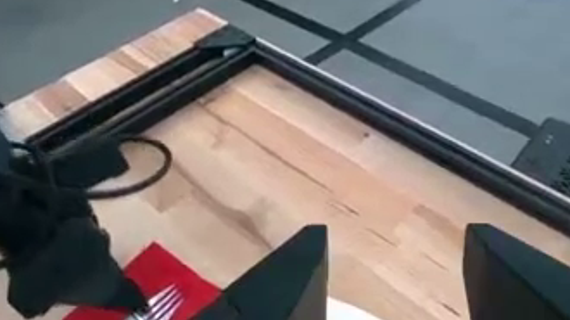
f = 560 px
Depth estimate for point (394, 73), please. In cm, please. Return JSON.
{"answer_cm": 200.0}

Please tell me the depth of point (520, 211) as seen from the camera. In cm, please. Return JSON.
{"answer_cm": 50.6}

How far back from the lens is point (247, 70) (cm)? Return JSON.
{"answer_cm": 73.2}

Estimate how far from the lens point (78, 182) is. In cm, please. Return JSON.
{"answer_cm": 42.4}

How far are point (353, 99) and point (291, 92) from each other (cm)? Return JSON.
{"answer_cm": 8.3}

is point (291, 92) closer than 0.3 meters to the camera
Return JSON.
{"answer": false}

